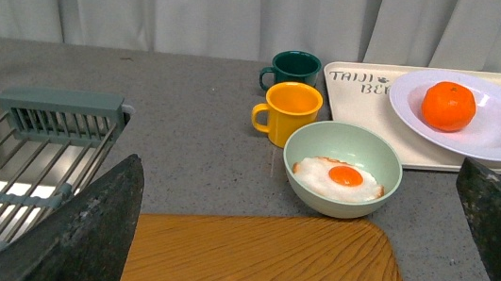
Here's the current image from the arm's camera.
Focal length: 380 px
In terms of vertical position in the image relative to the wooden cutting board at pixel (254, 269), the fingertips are further up.
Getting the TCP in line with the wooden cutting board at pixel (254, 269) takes 1.8 centimeters to the left and 25.4 centimeters down.
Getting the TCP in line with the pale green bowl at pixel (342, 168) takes 8.9 centimeters to the right and 23.8 centimeters down.
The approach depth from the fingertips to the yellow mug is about 33.6 centimeters.
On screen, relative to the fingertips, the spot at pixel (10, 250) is lower.
